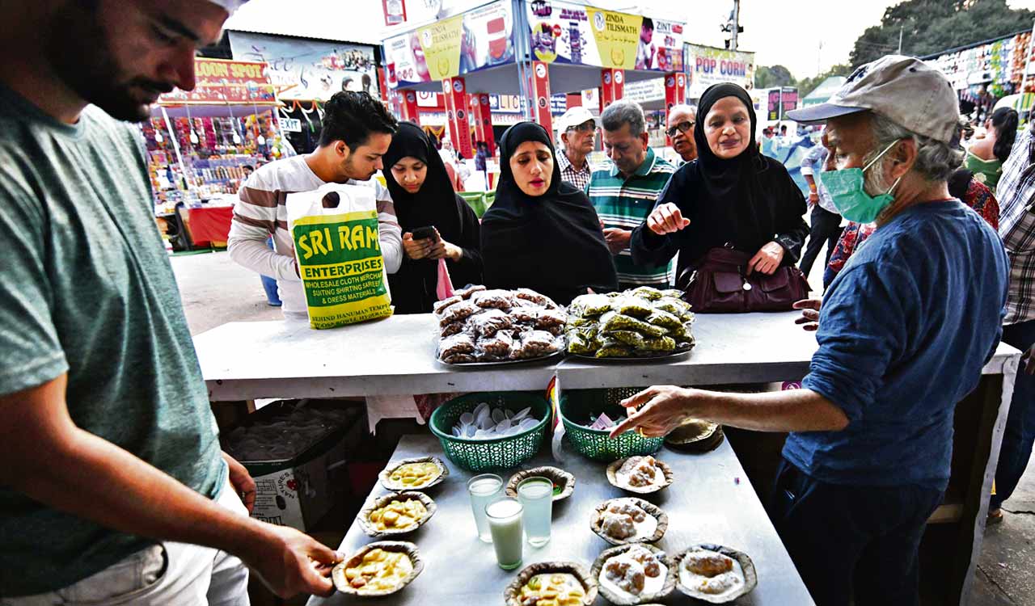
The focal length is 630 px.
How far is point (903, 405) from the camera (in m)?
1.28
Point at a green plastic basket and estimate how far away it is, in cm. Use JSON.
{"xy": [496, 446], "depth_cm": 153.6}
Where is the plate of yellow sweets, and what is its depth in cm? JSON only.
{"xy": [378, 569], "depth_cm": 128.6}
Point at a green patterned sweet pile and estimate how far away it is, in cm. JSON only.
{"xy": [629, 324], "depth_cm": 155.5}
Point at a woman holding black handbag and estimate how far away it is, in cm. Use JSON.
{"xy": [728, 216], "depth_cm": 209.2}
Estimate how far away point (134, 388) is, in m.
1.00
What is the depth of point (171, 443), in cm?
105.5
